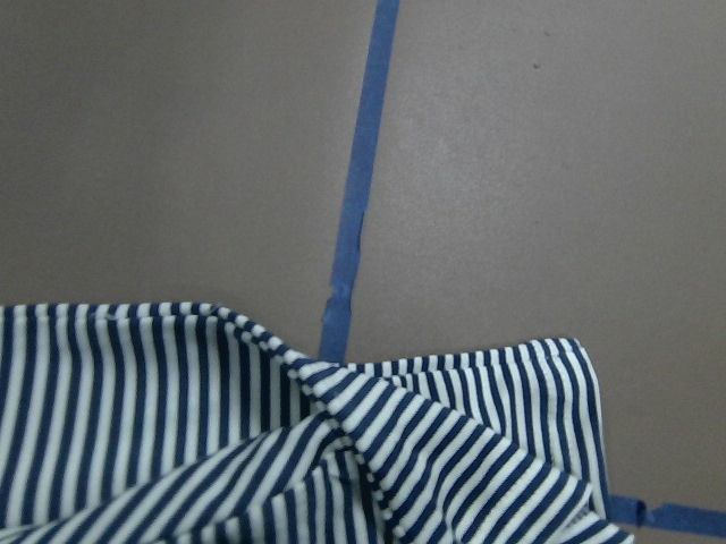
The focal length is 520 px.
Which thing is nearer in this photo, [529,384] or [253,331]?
[253,331]

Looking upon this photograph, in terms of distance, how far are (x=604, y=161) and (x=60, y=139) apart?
22.5 cm

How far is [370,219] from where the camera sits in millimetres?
205

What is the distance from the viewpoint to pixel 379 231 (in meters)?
0.204

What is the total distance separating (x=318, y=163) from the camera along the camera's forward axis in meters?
0.205

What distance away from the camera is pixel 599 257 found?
227 millimetres

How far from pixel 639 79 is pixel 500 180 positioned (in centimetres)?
10.4

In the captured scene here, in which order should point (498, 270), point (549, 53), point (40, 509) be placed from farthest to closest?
point (549, 53) > point (498, 270) > point (40, 509)

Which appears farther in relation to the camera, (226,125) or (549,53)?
(549,53)

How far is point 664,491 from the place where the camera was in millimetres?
205

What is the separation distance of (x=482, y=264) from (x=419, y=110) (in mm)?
71

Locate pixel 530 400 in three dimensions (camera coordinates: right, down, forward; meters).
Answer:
(0.063, 0.049, 0.198)

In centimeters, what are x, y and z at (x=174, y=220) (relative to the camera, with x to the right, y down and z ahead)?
(-6.7, -1.8, 18.6)

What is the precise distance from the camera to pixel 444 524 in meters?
0.172

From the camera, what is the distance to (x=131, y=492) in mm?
156

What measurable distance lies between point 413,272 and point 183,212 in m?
0.088

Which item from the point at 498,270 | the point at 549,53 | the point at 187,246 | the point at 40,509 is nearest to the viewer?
the point at 40,509

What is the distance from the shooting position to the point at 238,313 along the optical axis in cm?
18.1

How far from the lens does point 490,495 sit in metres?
0.180

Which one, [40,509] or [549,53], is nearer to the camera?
[40,509]

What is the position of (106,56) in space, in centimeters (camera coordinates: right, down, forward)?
(-9.6, -8.0, 19.5)

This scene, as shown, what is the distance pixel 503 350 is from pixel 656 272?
3.41 inches

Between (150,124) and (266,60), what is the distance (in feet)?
0.174
